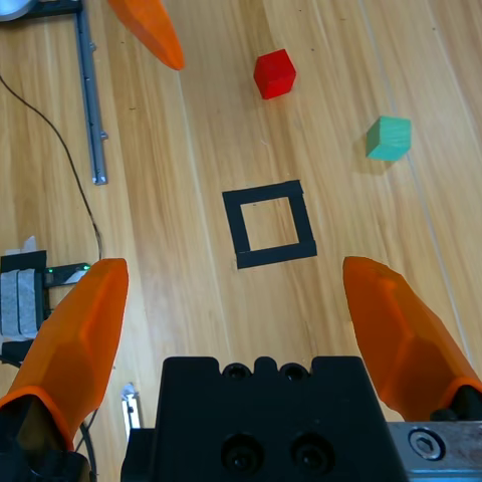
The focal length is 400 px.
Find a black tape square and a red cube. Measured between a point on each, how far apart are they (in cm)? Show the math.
Black tape square: at (248, 258), depth ≈ 49.0 cm
Red cube: at (275, 72), depth ≈ 49.6 cm
Difference across the image ≈ 23.8 cm
Depth difference = 49.6 − 49.0 = 0.6 cm
Total distance = √(difference across the image² + depth difference²) = √(23.8² + 0.6²) = 23.8 cm
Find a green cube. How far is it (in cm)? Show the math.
Location: (389, 135)
Opposite edges: (389, 116), (389, 160)
Span in pixels = 160 − 116 = 44 px
Real span ≈ 5.5 cm
Distance from the camera = focal length × real span / span in pixels = 400 × 5.5 / 44 = 50.0 cm
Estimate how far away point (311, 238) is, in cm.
49.8
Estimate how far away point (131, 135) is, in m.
0.518
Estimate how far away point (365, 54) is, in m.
0.557
